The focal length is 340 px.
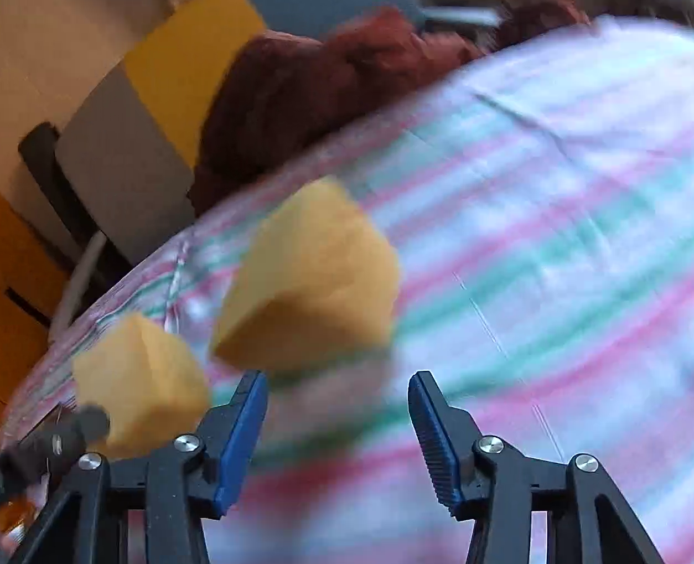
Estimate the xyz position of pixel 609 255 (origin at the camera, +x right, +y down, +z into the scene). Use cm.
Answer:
(13.1, -1.4, 13.2)

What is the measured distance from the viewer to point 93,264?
750 mm

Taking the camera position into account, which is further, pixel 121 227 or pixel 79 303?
pixel 121 227

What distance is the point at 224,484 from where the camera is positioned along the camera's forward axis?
0.07m

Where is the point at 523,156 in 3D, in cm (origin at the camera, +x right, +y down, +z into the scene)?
(12.2, -8.6, 20.0)

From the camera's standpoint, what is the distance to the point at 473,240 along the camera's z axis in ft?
0.58

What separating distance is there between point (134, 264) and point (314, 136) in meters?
0.85

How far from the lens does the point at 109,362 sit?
0.15m

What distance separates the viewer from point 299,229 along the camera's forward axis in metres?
0.13

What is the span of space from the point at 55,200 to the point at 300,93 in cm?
105.2

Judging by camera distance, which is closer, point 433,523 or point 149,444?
point 433,523

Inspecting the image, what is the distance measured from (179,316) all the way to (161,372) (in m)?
0.13

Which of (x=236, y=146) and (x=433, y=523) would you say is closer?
(x=433, y=523)

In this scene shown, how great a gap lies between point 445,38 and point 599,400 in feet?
1.42

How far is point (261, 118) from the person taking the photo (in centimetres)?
31.4

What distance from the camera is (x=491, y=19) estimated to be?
43.5cm

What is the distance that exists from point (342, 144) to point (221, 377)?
0.792ft

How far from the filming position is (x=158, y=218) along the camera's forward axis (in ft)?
2.75

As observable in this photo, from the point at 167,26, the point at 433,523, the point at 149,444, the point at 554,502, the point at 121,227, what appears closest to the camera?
the point at 554,502

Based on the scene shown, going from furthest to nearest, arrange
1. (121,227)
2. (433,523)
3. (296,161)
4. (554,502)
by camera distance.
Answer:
1. (121,227)
2. (296,161)
3. (433,523)
4. (554,502)

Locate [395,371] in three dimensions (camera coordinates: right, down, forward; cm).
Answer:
(2.2, 4.0, 15.0)

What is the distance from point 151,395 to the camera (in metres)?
0.13

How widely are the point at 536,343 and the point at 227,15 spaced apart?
89.4 cm
